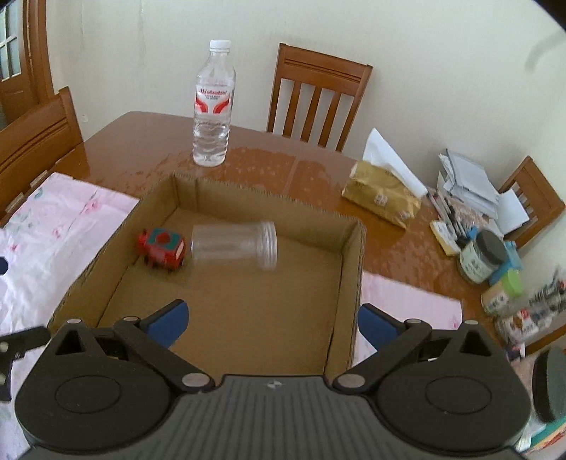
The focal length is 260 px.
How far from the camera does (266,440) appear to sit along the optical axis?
38 millimetres

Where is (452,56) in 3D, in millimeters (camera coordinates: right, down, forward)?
(735, -768, 688)

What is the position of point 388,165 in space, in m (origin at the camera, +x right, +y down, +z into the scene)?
(0.179, -0.120, 0.374)

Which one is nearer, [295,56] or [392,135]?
[295,56]

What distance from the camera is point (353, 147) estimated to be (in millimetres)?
1151

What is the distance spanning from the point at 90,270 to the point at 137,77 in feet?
4.519

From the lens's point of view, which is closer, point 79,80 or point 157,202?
point 157,202

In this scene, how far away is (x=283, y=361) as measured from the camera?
0.787ft

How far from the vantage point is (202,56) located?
3.160 ft

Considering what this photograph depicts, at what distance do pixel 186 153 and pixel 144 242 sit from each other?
0.890ft

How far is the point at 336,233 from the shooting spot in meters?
0.318

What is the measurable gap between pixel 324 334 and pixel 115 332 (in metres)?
0.225

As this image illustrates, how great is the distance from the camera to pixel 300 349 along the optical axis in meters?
0.249

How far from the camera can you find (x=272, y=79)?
99.8 centimetres

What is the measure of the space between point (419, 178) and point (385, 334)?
131.7 cm

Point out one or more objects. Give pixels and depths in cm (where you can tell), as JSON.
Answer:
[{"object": "clear plastic jar", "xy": [235, 244]}, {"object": "full water bottle", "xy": [212, 106]}, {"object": "dark-lidded jar", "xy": [482, 257], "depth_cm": 32.5}, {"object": "pink floral cloth", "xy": [57, 226], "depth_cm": 30.3}, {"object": "shallow cardboard box", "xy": [348, 255]}, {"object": "red toy truck", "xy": [162, 249], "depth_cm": 24.7}]

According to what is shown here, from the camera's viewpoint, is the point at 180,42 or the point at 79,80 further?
the point at 79,80

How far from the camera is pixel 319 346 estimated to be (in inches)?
9.92
